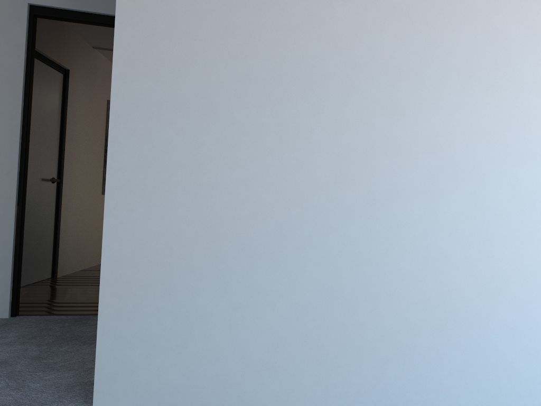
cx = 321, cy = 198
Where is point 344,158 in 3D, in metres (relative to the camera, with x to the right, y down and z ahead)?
(0.09, -0.16, 1.92)

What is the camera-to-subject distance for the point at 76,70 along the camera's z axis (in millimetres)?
4849

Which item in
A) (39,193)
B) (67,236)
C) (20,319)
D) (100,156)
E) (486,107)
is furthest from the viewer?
(100,156)

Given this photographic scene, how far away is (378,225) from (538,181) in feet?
2.38

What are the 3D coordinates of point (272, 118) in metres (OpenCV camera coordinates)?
(-0.20, -0.33, 1.90)

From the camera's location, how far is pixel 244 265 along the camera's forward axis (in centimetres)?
188

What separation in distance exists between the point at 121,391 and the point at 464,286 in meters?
1.45

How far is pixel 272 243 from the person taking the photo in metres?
1.89

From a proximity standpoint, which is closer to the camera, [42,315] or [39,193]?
[42,315]

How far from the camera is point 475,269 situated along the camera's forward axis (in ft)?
6.44

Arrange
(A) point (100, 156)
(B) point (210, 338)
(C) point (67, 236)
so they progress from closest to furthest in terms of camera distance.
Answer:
(B) point (210, 338)
(C) point (67, 236)
(A) point (100, 156)

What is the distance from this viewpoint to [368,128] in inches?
76.0

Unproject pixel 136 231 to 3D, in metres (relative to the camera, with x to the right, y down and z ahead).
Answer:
(-0.73, 0.13, 1.84)

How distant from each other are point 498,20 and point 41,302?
144 inches

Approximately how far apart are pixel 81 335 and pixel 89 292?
1.38 meters

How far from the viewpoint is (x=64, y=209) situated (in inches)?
186

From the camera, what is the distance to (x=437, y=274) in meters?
1.95

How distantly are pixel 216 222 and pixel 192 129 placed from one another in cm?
39

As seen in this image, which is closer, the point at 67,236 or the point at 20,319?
the point at 20,319

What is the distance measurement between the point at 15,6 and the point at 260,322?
2.79 metres

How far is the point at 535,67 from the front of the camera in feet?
6.56

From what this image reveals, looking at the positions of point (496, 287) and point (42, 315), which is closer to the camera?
point (496, 287)

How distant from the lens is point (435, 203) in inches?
76.9
